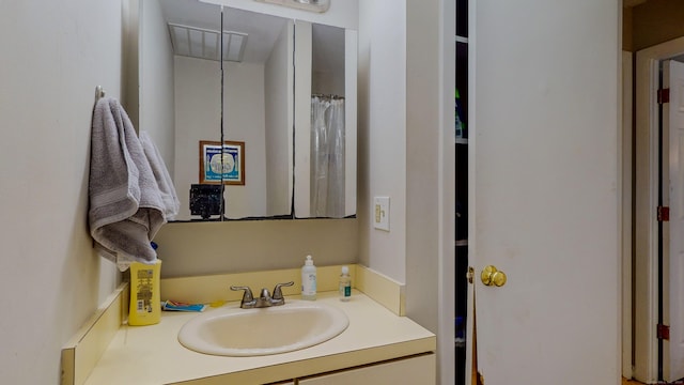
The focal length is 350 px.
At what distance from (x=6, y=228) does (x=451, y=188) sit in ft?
3.58

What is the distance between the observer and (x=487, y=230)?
110 centimetres

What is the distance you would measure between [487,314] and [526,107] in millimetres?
679

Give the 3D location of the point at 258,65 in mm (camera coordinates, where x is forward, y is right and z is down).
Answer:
(1348, -319, -482)

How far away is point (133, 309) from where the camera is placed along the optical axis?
1.10 meters

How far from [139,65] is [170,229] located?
0.57 metres

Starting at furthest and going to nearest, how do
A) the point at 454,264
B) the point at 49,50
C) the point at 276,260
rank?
the point at 276,260 > the point at 454,264 > the point at 49,50

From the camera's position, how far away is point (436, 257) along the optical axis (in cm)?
120

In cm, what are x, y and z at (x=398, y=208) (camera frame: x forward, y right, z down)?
(121, 19, 5)

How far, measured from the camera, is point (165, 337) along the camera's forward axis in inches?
39.8

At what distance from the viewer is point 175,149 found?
1249 mm

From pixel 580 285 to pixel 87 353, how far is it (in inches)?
56.0

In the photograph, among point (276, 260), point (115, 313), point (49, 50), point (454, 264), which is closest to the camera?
point (49, 50)

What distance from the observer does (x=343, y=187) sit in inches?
56.7

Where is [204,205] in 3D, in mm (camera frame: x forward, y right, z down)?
(1276, -495, 48)

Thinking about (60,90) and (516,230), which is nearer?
(60,90)

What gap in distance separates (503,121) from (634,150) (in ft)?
5.86

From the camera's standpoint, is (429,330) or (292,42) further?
(292,42)

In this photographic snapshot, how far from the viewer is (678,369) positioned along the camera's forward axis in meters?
2.27

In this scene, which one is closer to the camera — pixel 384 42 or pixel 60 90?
pixel 60 90

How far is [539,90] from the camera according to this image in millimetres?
1161

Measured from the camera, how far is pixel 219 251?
134 centimetres

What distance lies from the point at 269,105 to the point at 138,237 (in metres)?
0.72
